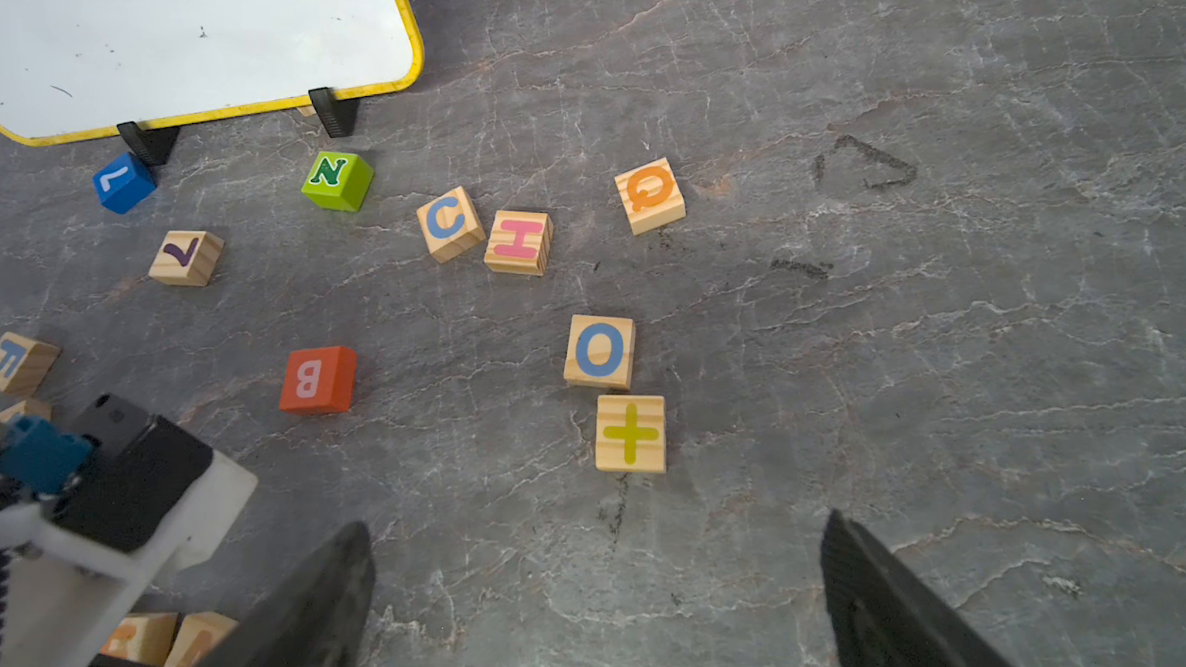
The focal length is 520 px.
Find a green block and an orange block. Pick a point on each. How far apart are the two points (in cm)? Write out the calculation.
Green block: pixel (341, 176), depth ~ 31.4 cm
Orange block: pixel (320, 369), depth ~ 26.8 cm
Offset in the image plane ~ 10.1 cm
Depth offset = 31.4 - 26.8 = 4.6 cm
Distance = sqrt(offset in the image plane**2 + depth offset**2) = sqrt(10.1**2 + 4.6**2) = 11.1 cm
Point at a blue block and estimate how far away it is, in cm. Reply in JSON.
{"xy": [124, 182], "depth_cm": 35.5}
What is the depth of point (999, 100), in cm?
27.4
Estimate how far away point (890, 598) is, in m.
0.071
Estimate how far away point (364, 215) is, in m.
0.324
